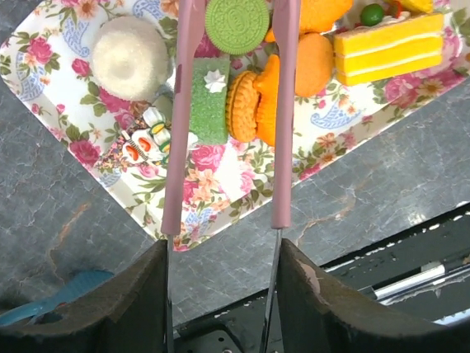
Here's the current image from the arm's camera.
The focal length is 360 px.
Prompt: Checking: how far is the white round cake near [130, 62] from my camera right now, in m?
Response: 0.24 m

Prompt: In this image, is the white round cake near [130, 62] narrower than 0.031 m?
Response: no

Prompt: Guess how far the flowered tray is from the lens. (Unit: m)
Response: 0.28 m

Prompt: I want to know how far the yellow cake slice near [387, 49] is from the camera. (Unit: m)
Response: 0.23 m

Prompt: Give me the depth of the orange sandwich biscuit near [242, 94]. (Unit: m)
Response: 0.23 m

